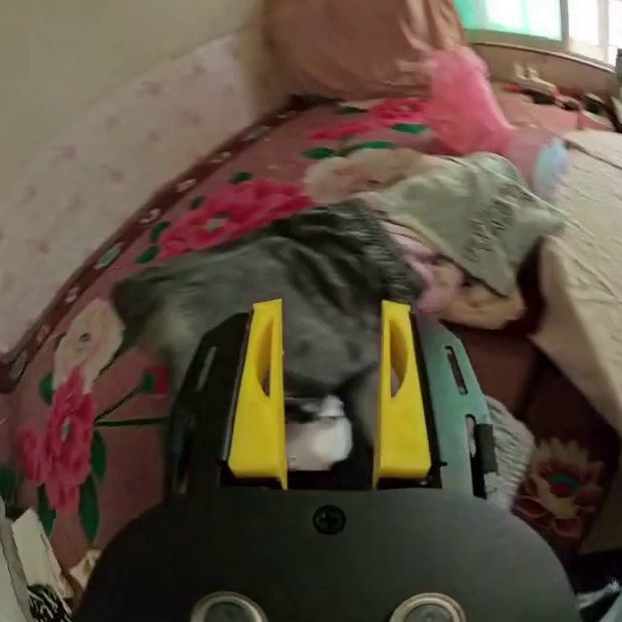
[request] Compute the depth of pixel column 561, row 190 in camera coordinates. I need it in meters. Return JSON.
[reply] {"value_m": 0.365}
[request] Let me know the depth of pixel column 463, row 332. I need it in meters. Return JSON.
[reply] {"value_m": 0.371}
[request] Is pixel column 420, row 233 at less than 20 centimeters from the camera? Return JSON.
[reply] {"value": false}
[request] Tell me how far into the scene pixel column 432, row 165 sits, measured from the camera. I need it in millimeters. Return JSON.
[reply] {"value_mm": 414}
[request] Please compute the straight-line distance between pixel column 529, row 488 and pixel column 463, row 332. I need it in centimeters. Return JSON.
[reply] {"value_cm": 24.3}
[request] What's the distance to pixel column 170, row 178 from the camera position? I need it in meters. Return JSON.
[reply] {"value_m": 1.238}
